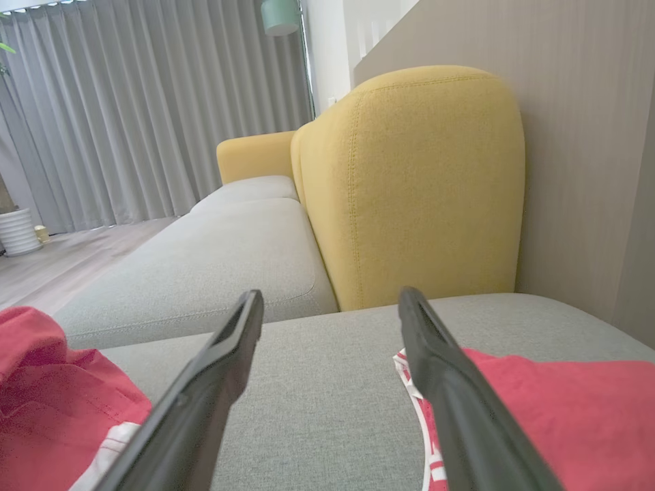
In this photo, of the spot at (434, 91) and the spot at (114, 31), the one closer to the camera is the spot at (434, 91).
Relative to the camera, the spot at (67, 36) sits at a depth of 10 feet.
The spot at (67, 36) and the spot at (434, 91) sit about 13 feet from each other.
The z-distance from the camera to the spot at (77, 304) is 2 feet.
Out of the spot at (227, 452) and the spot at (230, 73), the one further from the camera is the spot at (230, 73).
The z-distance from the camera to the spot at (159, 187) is 12 feet.
